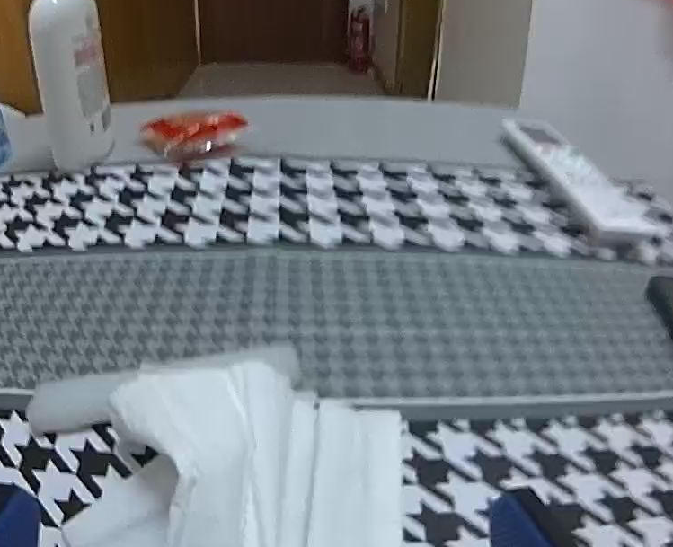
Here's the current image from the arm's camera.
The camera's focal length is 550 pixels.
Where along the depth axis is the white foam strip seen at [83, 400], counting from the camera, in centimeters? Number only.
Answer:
19.1
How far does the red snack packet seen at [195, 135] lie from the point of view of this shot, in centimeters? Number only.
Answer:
38.9
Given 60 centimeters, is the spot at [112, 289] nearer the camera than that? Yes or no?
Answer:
Yes
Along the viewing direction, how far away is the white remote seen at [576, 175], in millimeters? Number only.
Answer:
373
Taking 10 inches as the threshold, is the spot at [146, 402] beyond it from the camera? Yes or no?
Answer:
No
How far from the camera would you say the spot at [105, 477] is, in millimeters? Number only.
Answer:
173
